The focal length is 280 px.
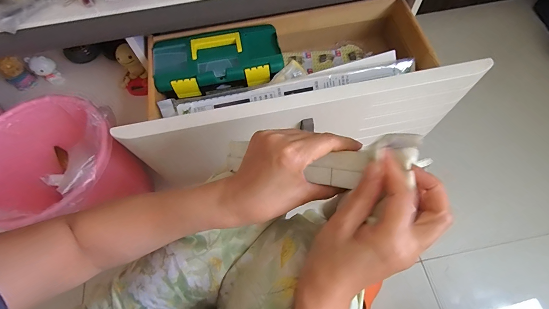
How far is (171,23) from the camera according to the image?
47.5cm

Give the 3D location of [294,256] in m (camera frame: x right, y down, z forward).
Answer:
(0.019, 0.099, 0.272)

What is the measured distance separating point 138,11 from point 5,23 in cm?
19.3

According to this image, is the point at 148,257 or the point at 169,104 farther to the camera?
the point at 169,104

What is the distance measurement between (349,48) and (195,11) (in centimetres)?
35.9

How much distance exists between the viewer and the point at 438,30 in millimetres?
1086

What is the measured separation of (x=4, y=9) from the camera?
425 millimetres

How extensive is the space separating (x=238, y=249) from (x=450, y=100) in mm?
450

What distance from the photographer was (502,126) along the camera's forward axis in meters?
1.074

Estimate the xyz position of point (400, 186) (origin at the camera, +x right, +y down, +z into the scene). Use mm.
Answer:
(97, 24, 214)

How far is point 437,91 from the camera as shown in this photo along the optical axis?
455mm

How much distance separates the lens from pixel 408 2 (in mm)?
584

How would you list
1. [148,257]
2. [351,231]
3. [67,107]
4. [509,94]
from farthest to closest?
[509,94] > [67,107] > [148,257] > [351,231]

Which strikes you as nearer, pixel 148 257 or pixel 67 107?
pixel 148 257

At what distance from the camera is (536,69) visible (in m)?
0.964

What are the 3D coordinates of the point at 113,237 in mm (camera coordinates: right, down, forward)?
(-168, 87, 292)

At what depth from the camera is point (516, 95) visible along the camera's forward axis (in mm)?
1026

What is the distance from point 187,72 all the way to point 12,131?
0.369 meters

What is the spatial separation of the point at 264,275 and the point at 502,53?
1.222 meters

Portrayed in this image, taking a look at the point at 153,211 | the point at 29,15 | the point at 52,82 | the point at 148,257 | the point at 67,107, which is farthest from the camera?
the point at 52,82

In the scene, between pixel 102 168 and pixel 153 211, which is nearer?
pixel 153 211

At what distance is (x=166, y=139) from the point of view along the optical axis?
1.391ft

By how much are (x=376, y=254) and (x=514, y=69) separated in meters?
1.191
